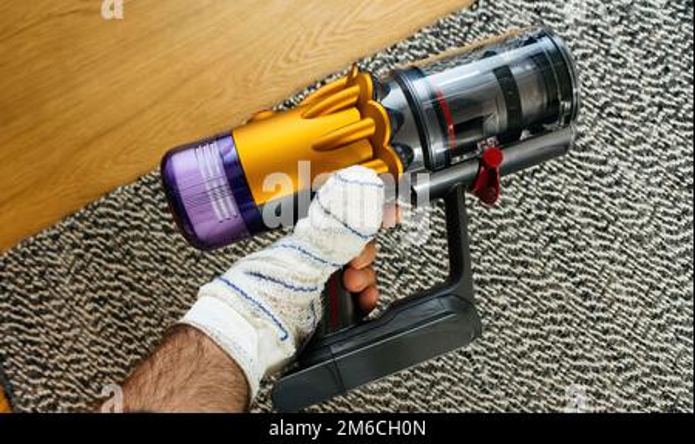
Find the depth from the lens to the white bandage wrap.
819 millimetres
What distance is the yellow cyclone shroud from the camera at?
822 millimetres
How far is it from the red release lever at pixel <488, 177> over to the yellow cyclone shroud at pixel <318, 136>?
141 millimetres
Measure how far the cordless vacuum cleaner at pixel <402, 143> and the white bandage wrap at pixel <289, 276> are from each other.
138 millimetres
